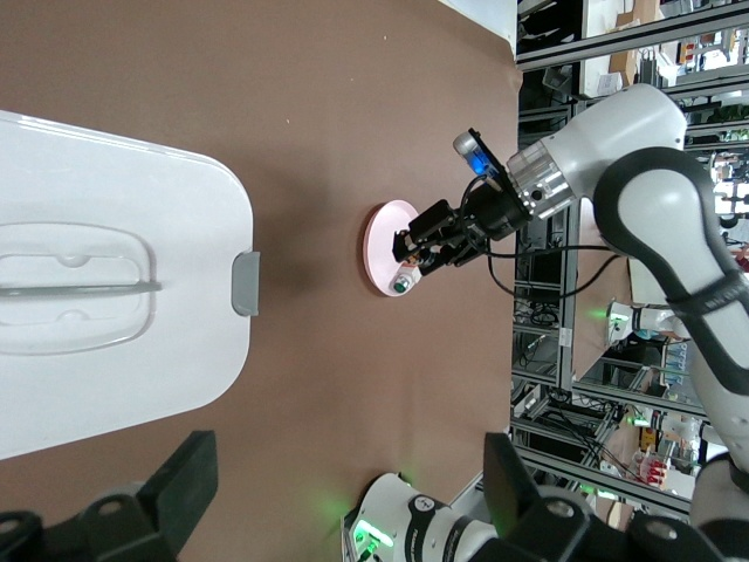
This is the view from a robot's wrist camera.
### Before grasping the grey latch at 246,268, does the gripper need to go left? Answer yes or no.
yes

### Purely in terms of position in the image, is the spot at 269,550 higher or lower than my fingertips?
lower

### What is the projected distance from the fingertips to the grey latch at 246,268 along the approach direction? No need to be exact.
0.29 metres

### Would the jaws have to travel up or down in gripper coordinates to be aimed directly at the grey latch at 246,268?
up

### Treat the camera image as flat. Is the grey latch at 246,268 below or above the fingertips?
above

